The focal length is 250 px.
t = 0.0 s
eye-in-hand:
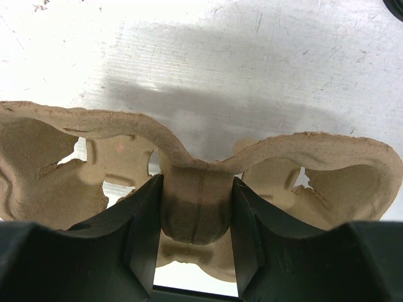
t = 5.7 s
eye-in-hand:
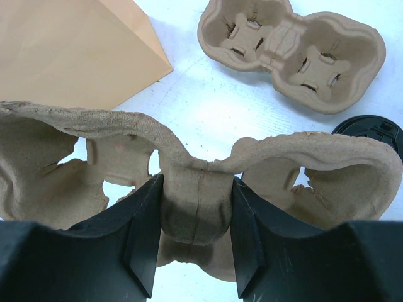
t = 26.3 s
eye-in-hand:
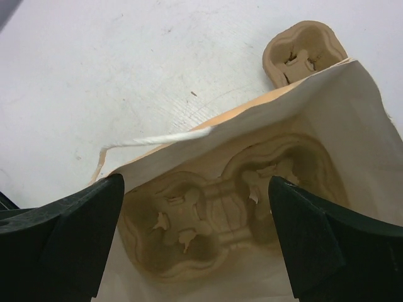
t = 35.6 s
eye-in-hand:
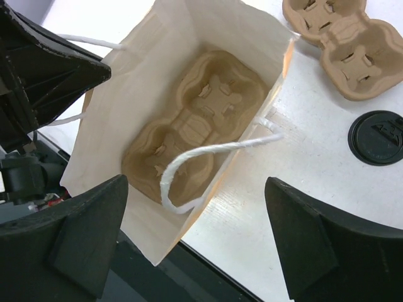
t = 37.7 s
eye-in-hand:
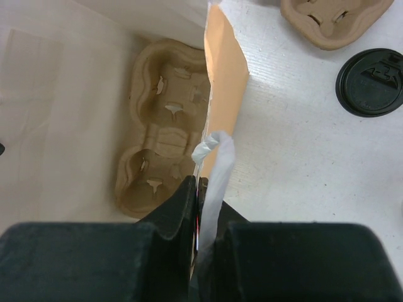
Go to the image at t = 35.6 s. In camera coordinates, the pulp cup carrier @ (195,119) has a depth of 329 mm.
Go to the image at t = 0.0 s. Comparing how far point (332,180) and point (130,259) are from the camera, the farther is point (332,180).
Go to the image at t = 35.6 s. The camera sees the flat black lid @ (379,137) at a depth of 388 mm.
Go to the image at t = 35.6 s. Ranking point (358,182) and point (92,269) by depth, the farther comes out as point (358,182).
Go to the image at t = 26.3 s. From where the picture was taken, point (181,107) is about 420 mm away.
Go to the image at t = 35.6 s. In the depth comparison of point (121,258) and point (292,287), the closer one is point (292,287).
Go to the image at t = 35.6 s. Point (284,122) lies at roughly 435 mm from the camera.
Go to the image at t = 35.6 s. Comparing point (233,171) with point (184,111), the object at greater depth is point (233,171).
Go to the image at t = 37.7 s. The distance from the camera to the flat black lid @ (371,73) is 321 mm.
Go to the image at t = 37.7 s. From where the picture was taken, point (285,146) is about 375 mm away.
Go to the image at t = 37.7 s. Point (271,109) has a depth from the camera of 370 mm.
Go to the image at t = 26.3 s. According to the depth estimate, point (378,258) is 59 mm from the camera.
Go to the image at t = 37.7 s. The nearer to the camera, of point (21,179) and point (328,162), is point (21,179).
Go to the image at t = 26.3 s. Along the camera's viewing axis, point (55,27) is 465 mm out.
